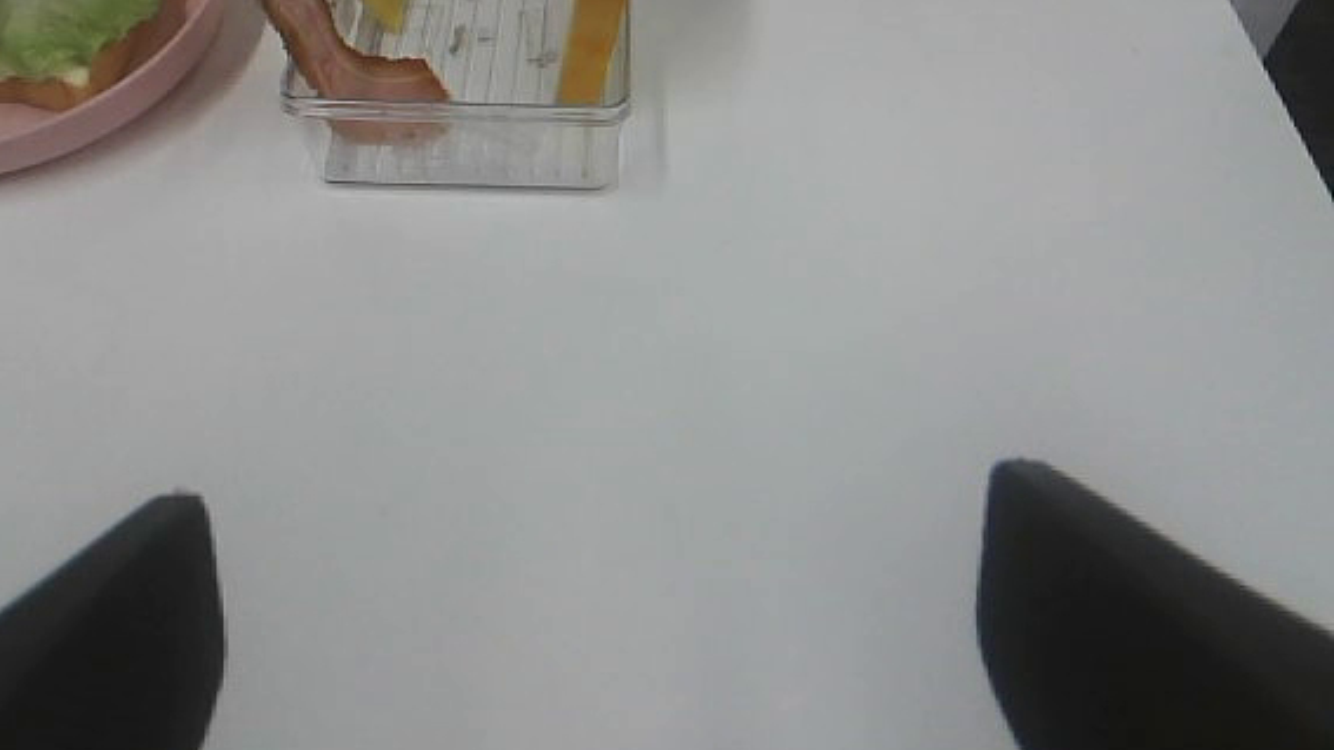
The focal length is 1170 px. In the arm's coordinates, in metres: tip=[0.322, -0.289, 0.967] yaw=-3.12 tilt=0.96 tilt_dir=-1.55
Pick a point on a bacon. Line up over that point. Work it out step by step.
Bacon: at (349, 74)
Going straight down, the gripper lands: below the picture
Offset right in the picture ≈ -0.084 m
Offset up in the picture ≈ 0.275 m
Picture right, in the arm's axes = (cos(yaw), sin(yaw)) = (cos(-3.12), sin(-3.12)) = (-1.000, -0.022)
Picture up, in the arm's axes = (-sin(yaw), cos(yaw)) = (0.022, -1.000)
Move = offset right × picture right + offset up × picture up = -0.084 × (-1.000, -0.022) + 0.275 × (0.022, -1.000) = (0.090, -0.273) m
Target = tip + move = (0.322, -0.289) + (0.090, -0.273) = (0.412, -0.562) m
Distance to move = √(0.090² + (-0.273)²) = 0.287 m
Lined up to begin with (within 0.02 m)? 0.287 ≥ 0.02, so no
